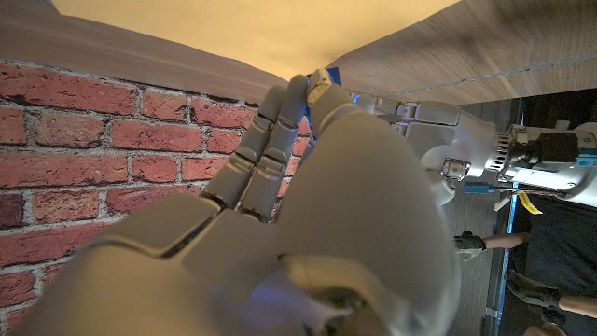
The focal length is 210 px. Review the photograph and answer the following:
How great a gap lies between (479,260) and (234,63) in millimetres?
1914

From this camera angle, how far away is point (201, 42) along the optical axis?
27.1cm

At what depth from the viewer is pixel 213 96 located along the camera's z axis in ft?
1.82

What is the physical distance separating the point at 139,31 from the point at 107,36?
0.06 metres

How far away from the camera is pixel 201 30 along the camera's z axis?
9.64 inches

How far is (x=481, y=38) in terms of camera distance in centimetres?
24.3

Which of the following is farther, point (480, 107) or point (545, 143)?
point (480, 107)

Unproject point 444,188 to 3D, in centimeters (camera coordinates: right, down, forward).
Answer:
(16.7, 1.4, 24.2)

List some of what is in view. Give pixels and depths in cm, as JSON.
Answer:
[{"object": "yellow sheet", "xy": [279, 34], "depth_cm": 24.9}]

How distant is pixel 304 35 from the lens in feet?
0.82

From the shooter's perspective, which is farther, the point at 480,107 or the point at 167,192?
the point at 480,107

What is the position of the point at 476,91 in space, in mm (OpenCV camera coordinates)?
(372, -165, 443)

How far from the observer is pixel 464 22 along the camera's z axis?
0.709 ft

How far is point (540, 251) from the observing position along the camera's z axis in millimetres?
1282

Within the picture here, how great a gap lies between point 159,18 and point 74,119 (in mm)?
343

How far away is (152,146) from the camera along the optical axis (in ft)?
1.59

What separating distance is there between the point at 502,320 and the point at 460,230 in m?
0.57

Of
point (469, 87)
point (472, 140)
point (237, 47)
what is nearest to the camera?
point (472, 140)
